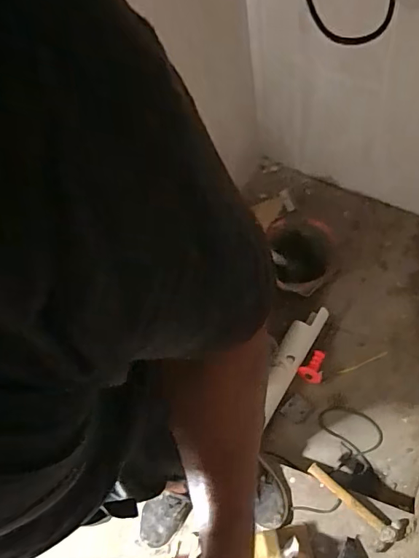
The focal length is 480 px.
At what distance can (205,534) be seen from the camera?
1.228ft

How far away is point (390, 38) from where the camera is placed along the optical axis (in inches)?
54.66

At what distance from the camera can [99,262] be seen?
316 mm

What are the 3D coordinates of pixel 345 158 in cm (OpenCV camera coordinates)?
(47.3, -36.8, 172.5)

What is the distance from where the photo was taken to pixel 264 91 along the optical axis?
169.9 centimetres

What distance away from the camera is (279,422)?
143.5 centimetres

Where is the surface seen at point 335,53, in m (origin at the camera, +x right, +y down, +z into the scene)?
(0.370, -0.574, 1.502)

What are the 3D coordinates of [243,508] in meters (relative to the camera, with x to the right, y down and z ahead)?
(0.026, 0.194, 0.369)

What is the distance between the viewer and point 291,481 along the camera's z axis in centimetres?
125.3

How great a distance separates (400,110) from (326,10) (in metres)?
0.315

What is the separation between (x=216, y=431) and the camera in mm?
376

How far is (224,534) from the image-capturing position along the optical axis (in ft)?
1.207

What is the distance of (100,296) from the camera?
32.6 cm
